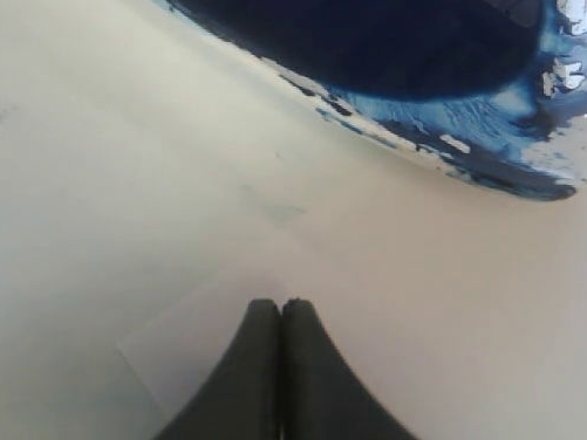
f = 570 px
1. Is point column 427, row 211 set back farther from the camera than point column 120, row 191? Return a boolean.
true
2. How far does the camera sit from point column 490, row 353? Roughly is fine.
15 centimetres
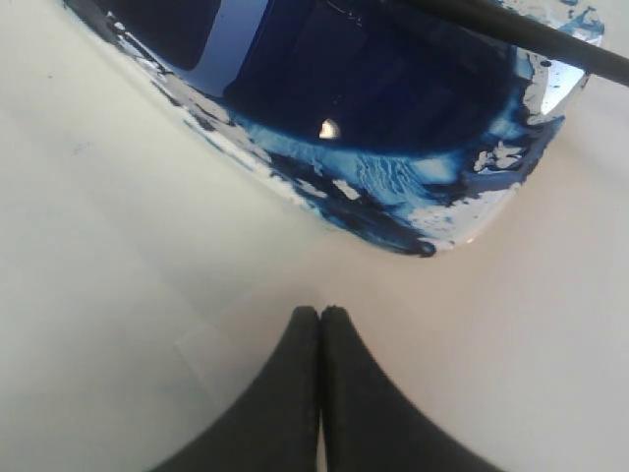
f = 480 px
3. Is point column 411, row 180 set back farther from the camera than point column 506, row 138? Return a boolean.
false
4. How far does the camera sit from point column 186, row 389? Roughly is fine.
11 centimetres
